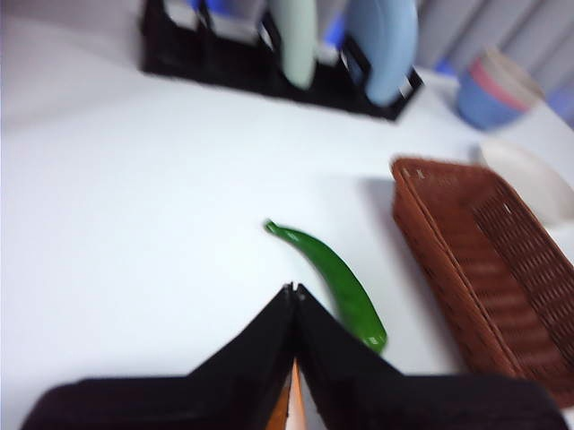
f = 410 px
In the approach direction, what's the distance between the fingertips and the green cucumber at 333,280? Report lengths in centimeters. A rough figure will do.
22 cm
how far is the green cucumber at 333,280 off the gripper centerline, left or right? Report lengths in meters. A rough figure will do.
Right 0.04 m
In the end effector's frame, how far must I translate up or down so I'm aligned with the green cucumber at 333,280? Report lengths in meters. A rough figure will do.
Down 0.12 m
